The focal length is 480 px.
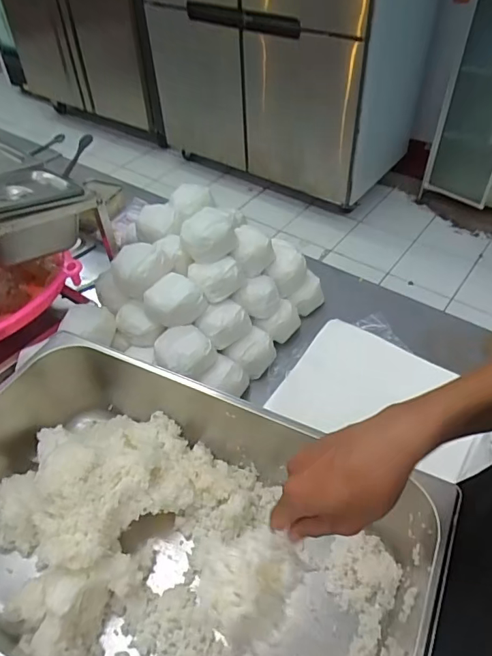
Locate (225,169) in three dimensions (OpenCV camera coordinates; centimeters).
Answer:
(-12.4, -94.3, 284.4)

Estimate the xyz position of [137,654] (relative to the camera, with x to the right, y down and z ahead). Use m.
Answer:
(-0.114, 0.346, 0.505)

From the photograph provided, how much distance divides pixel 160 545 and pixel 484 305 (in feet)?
6.00

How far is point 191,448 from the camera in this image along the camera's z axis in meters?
0.65

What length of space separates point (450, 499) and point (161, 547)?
13.41 inches

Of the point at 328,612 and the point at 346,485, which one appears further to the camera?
the point at 328,612

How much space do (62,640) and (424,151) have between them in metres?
2.67

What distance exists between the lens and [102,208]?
730 millimetres

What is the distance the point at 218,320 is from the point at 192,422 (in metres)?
0.15

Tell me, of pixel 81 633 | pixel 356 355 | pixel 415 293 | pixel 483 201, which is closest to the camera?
pixel 81 633

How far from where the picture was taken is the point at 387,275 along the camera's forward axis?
2.16 meters

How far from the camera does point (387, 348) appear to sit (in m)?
0.78

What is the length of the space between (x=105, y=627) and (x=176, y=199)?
2.138ft

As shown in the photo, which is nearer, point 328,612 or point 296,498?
point 296,498

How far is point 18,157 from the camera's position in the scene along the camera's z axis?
78.2 cm

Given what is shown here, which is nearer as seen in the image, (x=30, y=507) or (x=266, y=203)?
(x=30, y=507)

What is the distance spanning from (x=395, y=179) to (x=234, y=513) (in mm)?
2389

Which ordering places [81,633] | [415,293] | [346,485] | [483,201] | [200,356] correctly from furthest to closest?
[483,201], [415,293], [200,356], [81,633], [346,485]

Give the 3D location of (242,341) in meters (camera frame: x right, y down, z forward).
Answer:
(-0.005, 0.021, 0.729)

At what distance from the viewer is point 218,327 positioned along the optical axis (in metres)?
0.70

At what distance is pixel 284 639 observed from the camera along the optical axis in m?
0.51

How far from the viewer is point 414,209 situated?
256.6 cm

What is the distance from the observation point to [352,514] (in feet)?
1.11
